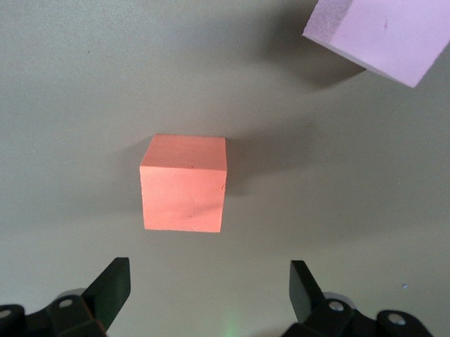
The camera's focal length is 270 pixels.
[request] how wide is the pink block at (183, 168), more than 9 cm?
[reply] Nope
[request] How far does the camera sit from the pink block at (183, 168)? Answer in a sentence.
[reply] The estimated depth of the pink block at (183, 168) from the camera is 19.4 cm.
